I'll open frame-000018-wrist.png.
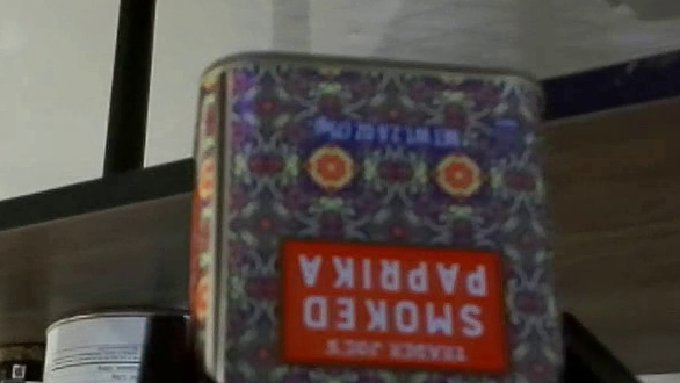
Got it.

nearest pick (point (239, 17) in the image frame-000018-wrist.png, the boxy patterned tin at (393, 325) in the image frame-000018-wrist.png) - The boxy patterned tin at (393, 325) in the image frame-000018-wrist.png
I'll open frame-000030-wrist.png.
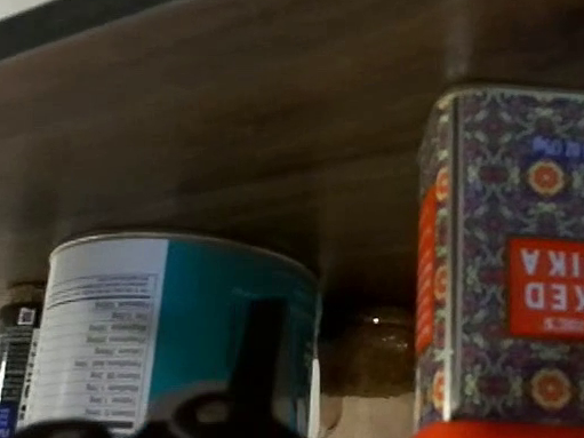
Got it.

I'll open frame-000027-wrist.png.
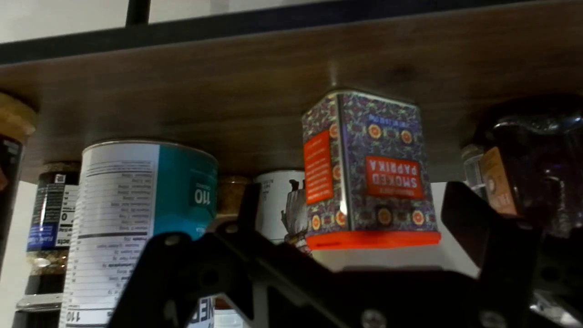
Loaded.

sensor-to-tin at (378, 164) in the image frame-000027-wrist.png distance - 16.5 cm
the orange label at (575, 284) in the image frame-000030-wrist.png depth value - 15.8 cm
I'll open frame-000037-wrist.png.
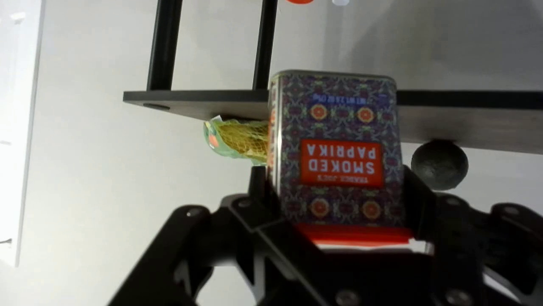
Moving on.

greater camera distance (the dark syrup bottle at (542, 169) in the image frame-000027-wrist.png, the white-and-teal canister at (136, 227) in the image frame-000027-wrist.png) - The white-and-teal canister
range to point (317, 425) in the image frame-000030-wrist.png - 34.2 cm
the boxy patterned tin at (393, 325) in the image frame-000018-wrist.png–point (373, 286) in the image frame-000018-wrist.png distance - 0.7 cm
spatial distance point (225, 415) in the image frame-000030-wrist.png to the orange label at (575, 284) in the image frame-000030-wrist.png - 7.9 cm
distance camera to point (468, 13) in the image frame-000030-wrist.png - 16.2 cm
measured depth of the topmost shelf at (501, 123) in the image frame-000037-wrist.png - 23.6 cm
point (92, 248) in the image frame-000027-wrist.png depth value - 20.8 cm
